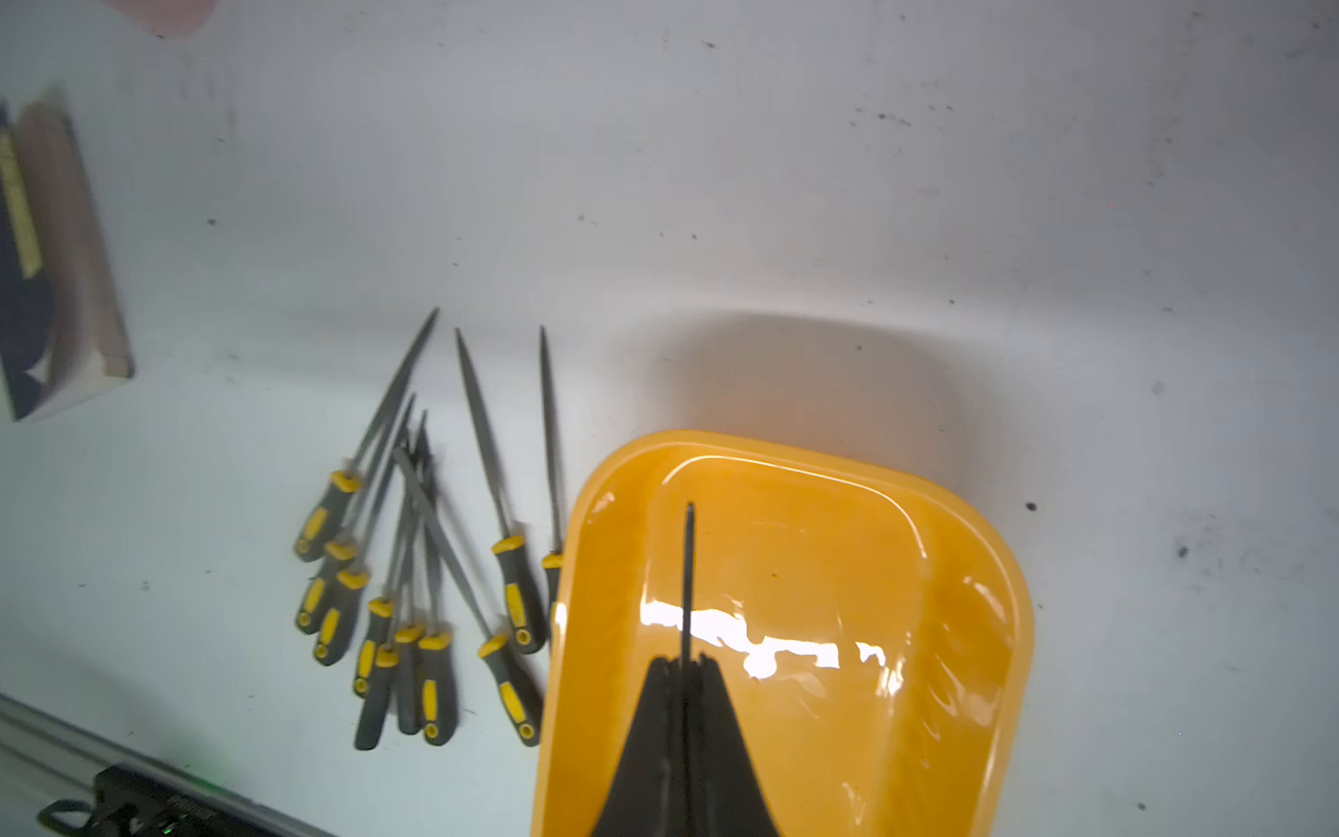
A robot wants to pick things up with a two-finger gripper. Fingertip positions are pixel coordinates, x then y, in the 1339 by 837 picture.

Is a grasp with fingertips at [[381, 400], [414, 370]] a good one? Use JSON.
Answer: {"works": false, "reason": "misses"}

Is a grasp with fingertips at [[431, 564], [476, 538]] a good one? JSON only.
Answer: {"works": true}

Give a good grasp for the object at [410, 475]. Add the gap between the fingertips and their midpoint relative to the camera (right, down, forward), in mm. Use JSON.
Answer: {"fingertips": [[422, 542], [461, 514]], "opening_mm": 33, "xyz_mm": [-135, 61, 274]}

